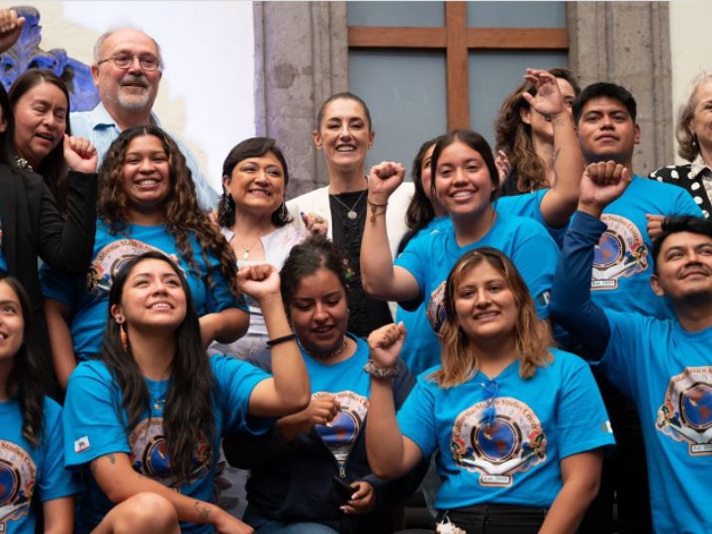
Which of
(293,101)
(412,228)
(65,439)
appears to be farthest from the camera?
(293,101)

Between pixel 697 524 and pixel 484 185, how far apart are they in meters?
1.36

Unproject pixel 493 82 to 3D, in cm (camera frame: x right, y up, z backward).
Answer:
(80, 107, -835)

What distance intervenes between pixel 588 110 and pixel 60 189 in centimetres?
199

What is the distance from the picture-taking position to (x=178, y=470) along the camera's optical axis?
4369 mm

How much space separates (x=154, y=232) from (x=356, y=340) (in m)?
0.80

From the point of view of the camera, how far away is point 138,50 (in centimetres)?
588

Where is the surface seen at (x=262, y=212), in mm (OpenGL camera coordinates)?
(-354, 208, -5436)

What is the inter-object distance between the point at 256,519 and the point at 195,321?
27.1 inches

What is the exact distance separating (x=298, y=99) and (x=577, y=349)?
335cm

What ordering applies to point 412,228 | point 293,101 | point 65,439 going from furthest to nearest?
1. point 293,101
2. point 412,228
3. point 65,439

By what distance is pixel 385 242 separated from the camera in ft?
16.1

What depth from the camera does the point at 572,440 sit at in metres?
4.38

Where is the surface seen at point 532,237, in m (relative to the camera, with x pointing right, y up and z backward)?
(0.61, 0.10, -4.93)

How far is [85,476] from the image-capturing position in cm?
446

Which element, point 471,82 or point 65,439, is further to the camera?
point 471,82

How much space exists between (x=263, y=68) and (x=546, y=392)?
3.90m

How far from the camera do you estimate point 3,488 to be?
430cm

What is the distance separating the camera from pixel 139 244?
4.92 metres

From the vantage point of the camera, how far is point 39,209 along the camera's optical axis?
15.9 ft

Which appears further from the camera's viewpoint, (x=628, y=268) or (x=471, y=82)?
(x=471, y=82)

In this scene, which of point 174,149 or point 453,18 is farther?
point 453,18

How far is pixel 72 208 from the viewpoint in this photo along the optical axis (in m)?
4.69
